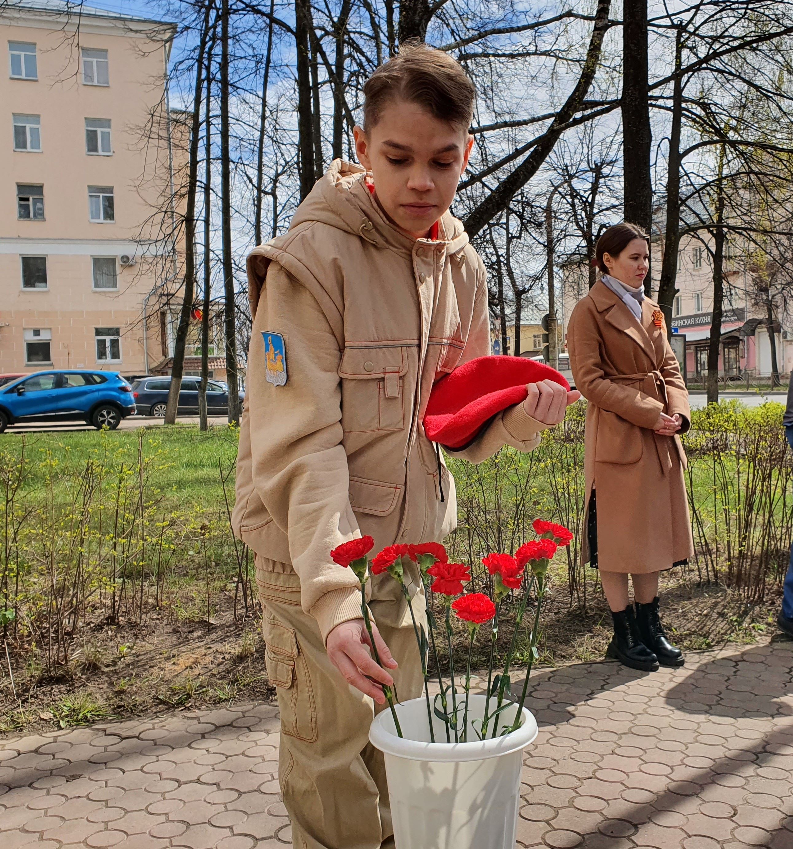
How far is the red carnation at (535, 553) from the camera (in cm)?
142.4
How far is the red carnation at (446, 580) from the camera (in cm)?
134.4
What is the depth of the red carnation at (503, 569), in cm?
139.1
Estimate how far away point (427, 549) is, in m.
1.460
